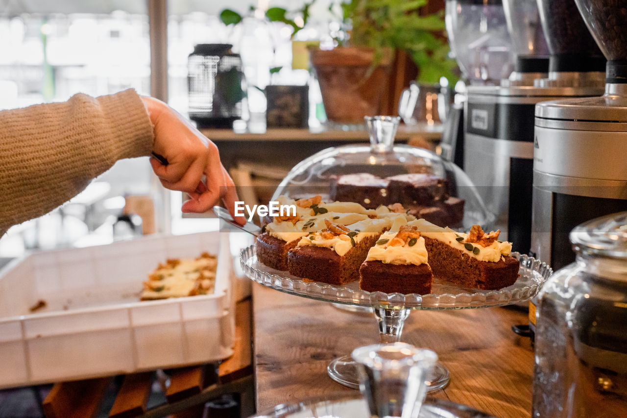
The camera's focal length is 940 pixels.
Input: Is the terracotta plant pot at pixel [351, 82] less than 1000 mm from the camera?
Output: no
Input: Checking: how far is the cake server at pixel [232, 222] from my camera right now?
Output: 107.8 cm
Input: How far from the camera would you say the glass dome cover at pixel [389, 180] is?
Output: 117.5 cm
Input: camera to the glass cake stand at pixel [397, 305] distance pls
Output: 89.8 cm
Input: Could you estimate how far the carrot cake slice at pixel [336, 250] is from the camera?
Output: 97.4 cm
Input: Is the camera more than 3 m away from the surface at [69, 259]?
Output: no
